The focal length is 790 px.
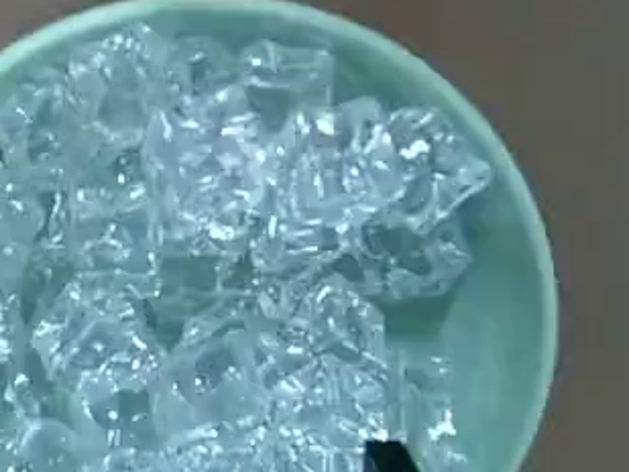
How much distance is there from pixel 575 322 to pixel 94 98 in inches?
5.49

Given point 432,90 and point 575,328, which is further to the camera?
point 575,328

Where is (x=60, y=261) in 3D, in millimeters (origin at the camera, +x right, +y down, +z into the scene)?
(-53, 5, 158)

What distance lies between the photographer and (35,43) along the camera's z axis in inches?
5.24

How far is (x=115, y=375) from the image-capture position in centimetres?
16.5

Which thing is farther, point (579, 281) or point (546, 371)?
point (579, 281)

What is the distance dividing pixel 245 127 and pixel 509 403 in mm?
75

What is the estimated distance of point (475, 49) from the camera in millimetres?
195

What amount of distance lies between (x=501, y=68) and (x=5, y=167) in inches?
4.70

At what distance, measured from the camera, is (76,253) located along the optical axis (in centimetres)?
15.9

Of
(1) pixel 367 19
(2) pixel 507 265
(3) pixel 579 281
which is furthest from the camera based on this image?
(3) pixel 579 281

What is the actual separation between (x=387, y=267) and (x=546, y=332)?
0.104ft

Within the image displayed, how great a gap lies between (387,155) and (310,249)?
25 mm

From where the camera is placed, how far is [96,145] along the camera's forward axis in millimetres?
151

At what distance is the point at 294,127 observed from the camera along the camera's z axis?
0.15m

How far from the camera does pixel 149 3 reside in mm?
136

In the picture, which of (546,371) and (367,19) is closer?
(546,371)

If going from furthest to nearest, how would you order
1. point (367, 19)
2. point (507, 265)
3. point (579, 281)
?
1. point (579, 281)
2. point (367, 19)
3. point (507, 265)

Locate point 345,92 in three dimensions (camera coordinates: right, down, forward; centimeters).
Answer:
(0.5, -2.7, 15.2)

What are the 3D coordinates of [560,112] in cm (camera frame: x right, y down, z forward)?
(5.9, -3.0, 20.3)

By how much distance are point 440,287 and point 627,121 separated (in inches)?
2.94

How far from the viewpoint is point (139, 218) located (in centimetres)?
15.9

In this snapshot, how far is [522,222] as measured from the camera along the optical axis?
0.505ft
